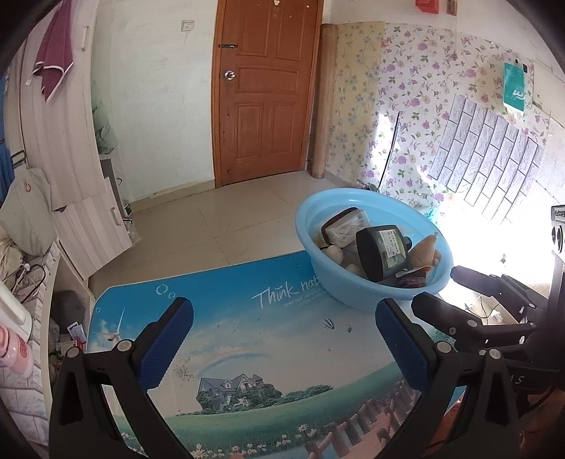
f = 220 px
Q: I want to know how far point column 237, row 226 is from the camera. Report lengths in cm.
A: 131 cm.
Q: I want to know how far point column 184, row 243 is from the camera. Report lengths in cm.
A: 115 cm.
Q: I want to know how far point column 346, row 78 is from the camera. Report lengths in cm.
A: 134 cm.
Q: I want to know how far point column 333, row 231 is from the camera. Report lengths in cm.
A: 25 cm.
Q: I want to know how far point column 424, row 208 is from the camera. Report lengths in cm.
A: 122 cm.
